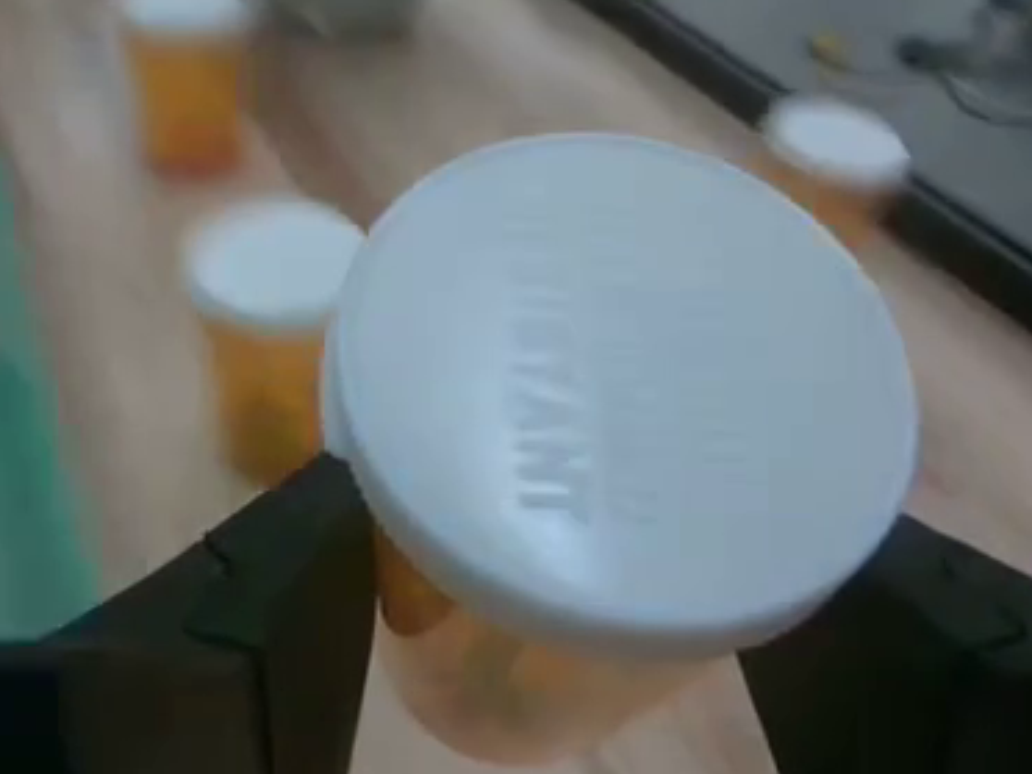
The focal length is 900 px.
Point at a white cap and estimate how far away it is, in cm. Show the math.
Location: (620, 414)
Edges: (413, 189), (821, 597)
Span in pixels = sqrt((821 - 413)**2 + (597 - 189)**2) = 577 px
Actual span ~ 5.0 cm
Depth = focal length * actual span / span in pixels = 900 * 5.0 / 577 = 7.8 cm
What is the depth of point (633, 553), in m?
0.068
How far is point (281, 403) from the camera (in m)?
0.227
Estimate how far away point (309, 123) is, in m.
0.398
